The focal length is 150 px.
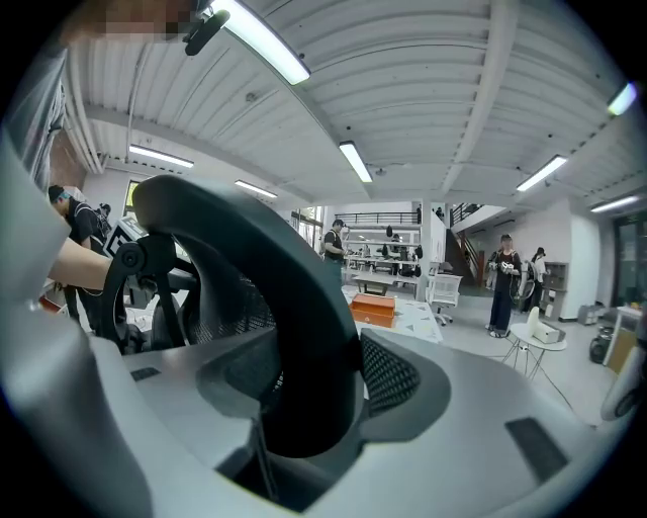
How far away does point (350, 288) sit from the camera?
4.135 meters

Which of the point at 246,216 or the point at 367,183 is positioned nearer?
the point at 246,216

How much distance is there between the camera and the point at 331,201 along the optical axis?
15.381ft

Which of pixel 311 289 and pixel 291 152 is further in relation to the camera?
pixel 291 152

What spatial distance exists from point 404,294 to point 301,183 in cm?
403.8

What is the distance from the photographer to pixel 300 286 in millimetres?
68

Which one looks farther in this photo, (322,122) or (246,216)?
(322,122)

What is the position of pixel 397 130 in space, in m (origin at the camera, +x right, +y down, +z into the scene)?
(1.037, -1.772, 1.652)

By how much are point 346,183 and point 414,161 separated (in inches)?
71.14

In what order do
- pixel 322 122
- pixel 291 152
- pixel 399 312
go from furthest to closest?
1. pixel 291 152
2. pixel 322 122
3. pixel 399 312

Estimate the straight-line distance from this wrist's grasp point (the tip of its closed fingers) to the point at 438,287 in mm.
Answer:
2950

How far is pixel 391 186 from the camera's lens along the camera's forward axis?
3580 millimetres

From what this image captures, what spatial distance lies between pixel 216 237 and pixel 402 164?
9.478 ft

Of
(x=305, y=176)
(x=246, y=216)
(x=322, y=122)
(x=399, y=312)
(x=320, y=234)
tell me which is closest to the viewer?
(x=246, y=216)

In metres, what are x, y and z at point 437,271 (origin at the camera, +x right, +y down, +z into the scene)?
(4.073, 0.557, 4.732)

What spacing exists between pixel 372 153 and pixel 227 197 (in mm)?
3016

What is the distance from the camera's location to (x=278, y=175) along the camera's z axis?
136.73 inches

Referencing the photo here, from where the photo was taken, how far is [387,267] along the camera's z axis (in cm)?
429.8

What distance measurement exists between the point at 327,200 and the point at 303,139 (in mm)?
2668

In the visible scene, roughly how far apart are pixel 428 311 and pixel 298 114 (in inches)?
100.41

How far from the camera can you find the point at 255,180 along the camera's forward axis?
3.671m

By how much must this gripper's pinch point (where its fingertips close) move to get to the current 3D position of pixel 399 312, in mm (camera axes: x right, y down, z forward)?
(486, 300, 767)

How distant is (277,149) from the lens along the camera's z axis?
2.360m

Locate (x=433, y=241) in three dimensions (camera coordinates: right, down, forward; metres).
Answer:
(4.135, -0.564, 5.038)

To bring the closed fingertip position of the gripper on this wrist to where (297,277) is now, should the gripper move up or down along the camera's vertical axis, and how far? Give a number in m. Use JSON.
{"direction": "up", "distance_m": 0.043}

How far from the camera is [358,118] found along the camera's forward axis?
5.181 feet

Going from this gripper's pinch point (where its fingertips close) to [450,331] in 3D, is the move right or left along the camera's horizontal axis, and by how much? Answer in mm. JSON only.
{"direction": "right", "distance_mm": 2118}
